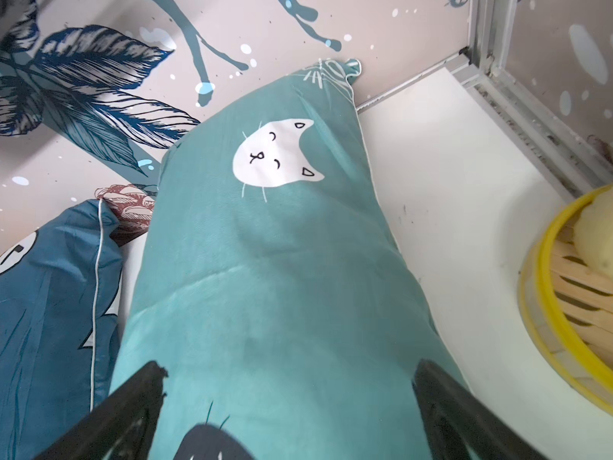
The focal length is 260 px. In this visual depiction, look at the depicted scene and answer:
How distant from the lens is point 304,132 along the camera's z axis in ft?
0.853

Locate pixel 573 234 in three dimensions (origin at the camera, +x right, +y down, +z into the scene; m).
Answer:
(0.212, 0.003, 0.220)

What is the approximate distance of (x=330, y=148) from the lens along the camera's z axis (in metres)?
0.250

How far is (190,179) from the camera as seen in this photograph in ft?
0.904

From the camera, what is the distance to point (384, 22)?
0.380 metres

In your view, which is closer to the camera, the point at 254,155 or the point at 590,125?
the point at 254,155

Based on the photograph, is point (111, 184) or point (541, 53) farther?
point (111, 184)

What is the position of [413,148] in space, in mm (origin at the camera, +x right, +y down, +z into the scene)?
(149, -107, 374)

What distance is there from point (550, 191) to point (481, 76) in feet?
0.679

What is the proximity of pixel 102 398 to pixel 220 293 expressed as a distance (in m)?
0.361

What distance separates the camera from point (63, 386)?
0.344m

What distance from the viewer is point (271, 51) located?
1.254 feet

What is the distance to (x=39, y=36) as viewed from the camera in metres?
0.310

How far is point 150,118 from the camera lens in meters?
0.420

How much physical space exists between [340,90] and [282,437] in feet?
1.063

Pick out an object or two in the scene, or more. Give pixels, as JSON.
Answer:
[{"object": "round slatted steamer", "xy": [577, 319]}]

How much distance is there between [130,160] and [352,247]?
1.589 ft

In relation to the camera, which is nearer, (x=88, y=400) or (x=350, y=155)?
(x=350, y=155)
